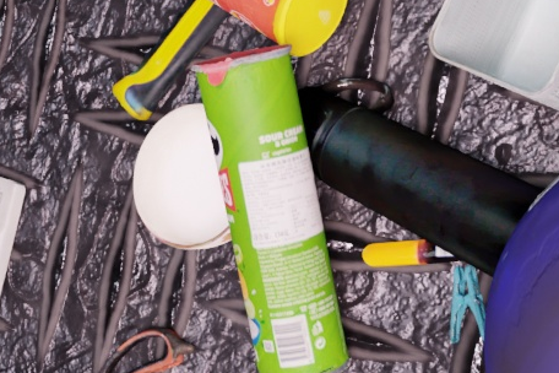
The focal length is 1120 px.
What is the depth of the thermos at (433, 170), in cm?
78.9
